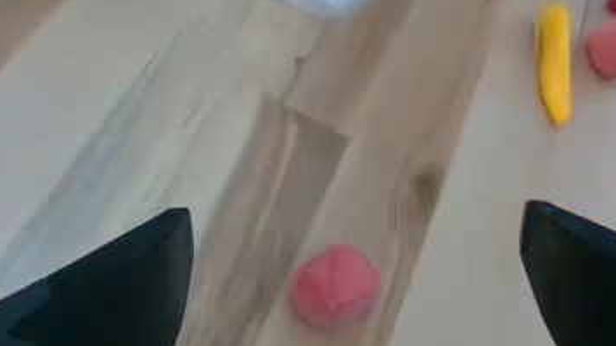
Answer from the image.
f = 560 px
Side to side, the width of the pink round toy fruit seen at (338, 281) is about 1.2 inches.
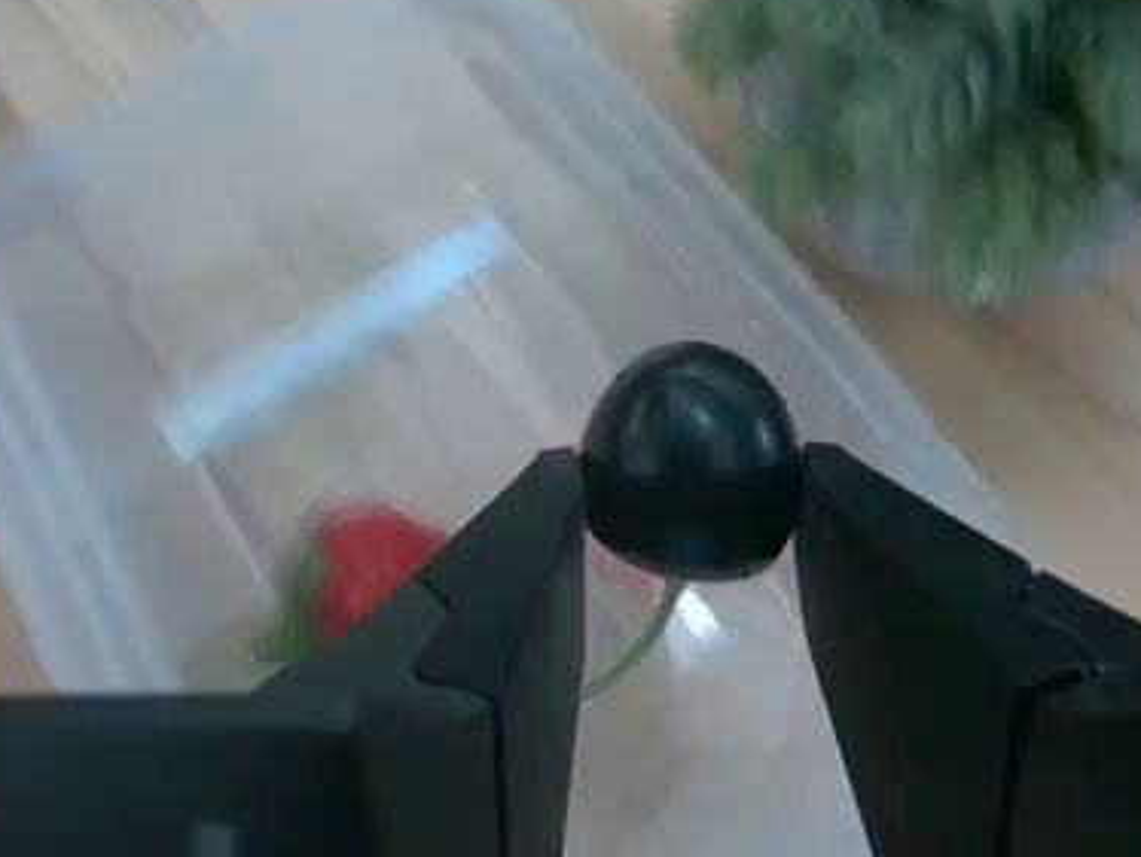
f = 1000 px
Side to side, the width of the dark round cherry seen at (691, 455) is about 0.9 inches.
